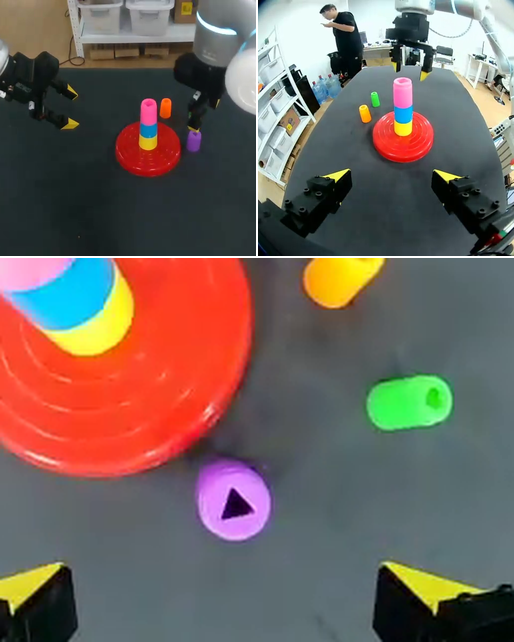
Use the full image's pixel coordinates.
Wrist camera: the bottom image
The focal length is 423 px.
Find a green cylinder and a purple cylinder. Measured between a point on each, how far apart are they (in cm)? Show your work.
Green cylinder: pixel (407, 404), depth ~ 19.9 cm
Purple cylinder: pixel (233, 499), depth ~ 18.1 cm
Gap in the image plane ~ 9.6 cm
Depth gap = 19.9 - 18.1 = 1.8 cm
Straight-line distance = sqrt(gap in the image plane**2 + depth gap**2) = sqrt(9.6**2 + 1.8**2) = 9.8 cm
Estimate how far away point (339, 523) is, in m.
0.233
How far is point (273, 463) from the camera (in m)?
0.231
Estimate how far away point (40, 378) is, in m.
0.199
